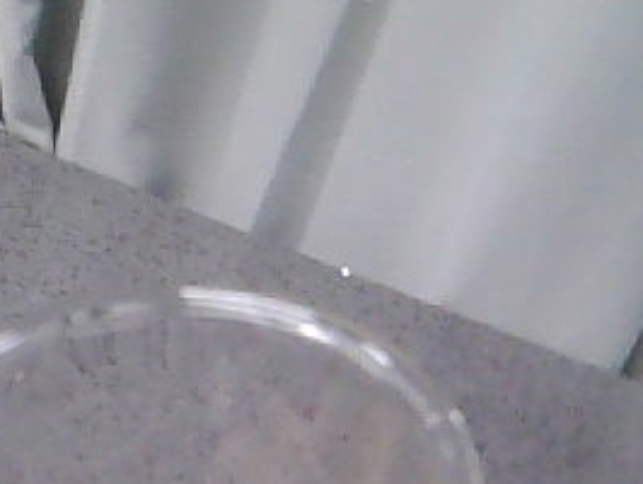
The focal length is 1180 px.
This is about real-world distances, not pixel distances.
The spot at (252, 88) and the spot at (223, 81): distance? Use a full sentence.
The distance from the spot at (252, 88) to the spot at (223, 81) is 1.4 cm.
How far from the camera would you say the spot at (10, 398) is? Use a full sentence.
In camera coordinates, the spot at (10, 398) has a depth of 10.9 cm.
From where this photo was taken, how far away is the spot at (639, 468)? Use a full sentence.
From the look of it, the spot at (639, 468) is 50.9 cm from the camera.
